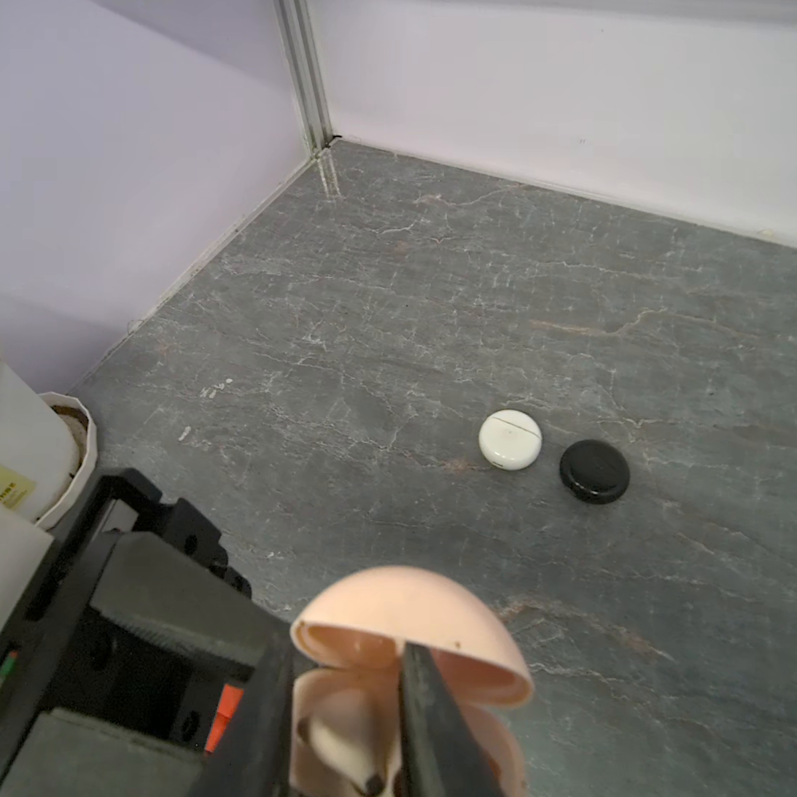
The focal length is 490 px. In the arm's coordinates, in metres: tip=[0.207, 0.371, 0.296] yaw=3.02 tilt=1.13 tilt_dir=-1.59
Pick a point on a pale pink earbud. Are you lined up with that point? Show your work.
Pale pink earbud: at (341, 744)
Going straight down, the gripper lands at: (343, 674)
Error right in the image ≈ 0.000 m
Error up in the image ≈ -0.011 m
Image right, in the arm's axes = (cos(yaw), sin(yaw)) = (cos(3.02), sin(3.02)) = (-0.993, 0.121)
Image up, in the arm's axes = (-sin(yaw), cos(yaw)) = (-0.121, -0.993)
Move = error right · image right + error up · image up = 0.000 · (-0.993, 0.121) + (-0.011) · (-0.121, -0.993) = (0.001, 0.011) m
Target = tip + move = (0.207, 0.371) + (0.001, 0.011) = (0.208, 0.382) m
Distance to move = √(0.001² + 0.011²) = 0.011 m
Lined up (within 0.02 m)? 0.011 < 0.02, so yes
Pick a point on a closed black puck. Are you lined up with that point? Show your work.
Closed black puck: at (594, 471)
Going straight down, the gripper lands at: (343, 674)
Error right in the image ≈ 0.144 m
Error up in the image ≈ 0.166 m
Image right, in the arm's axes = (cos(yaw), sin(yaw)) = (cos(3.02), sin(3.02)) = (-0.993, 0.121)
Image up, in the arm's axes = (-sin(yaw), cos(yaw)) = (-0.121, -0.993)
Move = error right · image right + error up · image up = 0.144 · (-0.993, 0.121) + 0.166 · (-0.121, -0.993) = (-0.163, -0.147) m
Target = tip + move = (0.207, 0.371) + (-0.163, -0.147) = (0.044, 0.224) m
Distance to move = √((-0.163)² + (-0.147)²) = 0.219 m
Lined up (within 0.02 m)? 0.219 ≥ 0.02, so no
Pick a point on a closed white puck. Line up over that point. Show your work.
Closed white puck: at (509, 440)
Going straight down, the gripper lands at: (343, 674)
Error right in the image ≈ 0.087 m
Error up in the image ≈ 0.199 m
Image right, in the arm's axes = (cos(yaw), sin(yaw)) = (cos(3.02), sin(3.02)) = (-0.993, 0.121)
Image up, in the arm's axes = (-sin(yaw), cos(yaw)) = (-0.121, -0.993)
Move = error right · image right + error up · image up = 0.087 · (-0.993, 0.121) + 0.199 · (-0.121, -0.993) = (-0.110, -0.187) m
Target = tip + move = (0.207, 0.371) + (-0.110, -0.187) = (0.097, 0.184) m
Distance to move = √((-0.110)² + (-0.187)²) = 0.217 m
Lined up before the move (within 0.02 m)? 0.217 ≥ 0.02, so no
